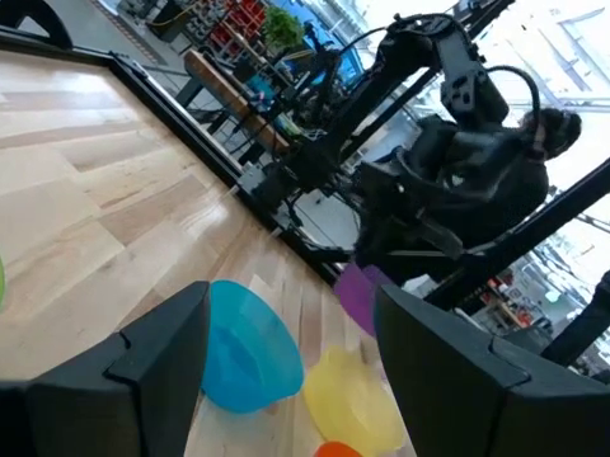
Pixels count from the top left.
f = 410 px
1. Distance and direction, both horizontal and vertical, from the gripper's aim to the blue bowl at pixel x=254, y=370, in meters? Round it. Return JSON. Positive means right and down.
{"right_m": -0.02, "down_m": 0.20}
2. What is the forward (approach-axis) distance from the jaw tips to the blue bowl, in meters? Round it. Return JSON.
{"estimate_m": 0.23}
